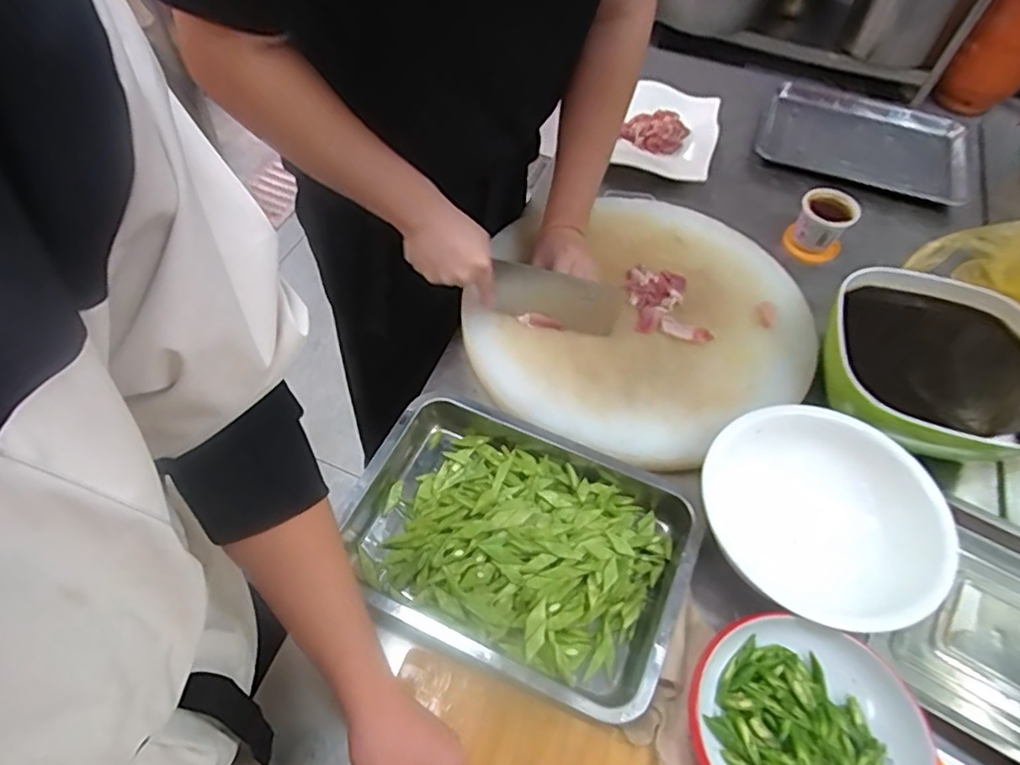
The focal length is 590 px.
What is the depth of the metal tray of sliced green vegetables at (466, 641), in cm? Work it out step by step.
Opposite edges: (355, 486), (677, 626)
Physical span ≈ 37.5 cm
Apparent span = sqrt((677 - 355)^2 + (626 - 486)^2) = 351 px
Depth = focal length * physical span / apparent span = 590 * 37.5 / 351 = 63.0 cm
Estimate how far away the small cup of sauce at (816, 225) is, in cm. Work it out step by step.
Opposite edges: (842, 191), (799, 261)
Physical span ≈ 12.1 cm
Apparent span = sqrt((842 - 799)^2 + (261 - 191)^2) = 82 px
Depth = focal length * physical span / apparent span = 590 * 12.1 / 82 = 87.1 cm
